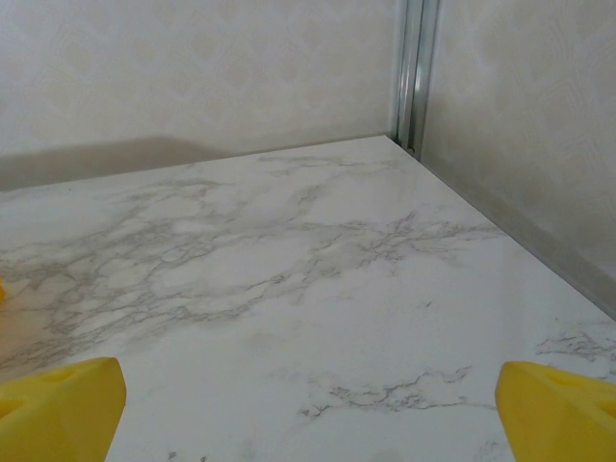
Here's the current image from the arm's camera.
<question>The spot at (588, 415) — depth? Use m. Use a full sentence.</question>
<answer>Measured from the camera, the spot at (588, 415) is 0.065 m away.</answer>
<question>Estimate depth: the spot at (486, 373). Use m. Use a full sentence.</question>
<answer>The spot at (486, 373) lies at roughly 0.208 m from the camera.</answer>
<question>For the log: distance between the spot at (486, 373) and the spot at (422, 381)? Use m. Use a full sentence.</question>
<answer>The Euclidean distance from the spot at (486, 373) to the spot at (422, 381) measures 0.037 m.</answer>
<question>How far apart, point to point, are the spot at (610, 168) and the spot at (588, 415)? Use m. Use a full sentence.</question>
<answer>The Euclidean distance from the spot at (610, 168) to the spot at (588, 415) measures 0.285 m.</answer>
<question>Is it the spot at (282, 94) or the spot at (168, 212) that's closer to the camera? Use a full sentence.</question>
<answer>Weighing the spot at (282, 94) against the spot at (168, 212) for camera distance, the nearer is the spot at (168, 212).</answer>
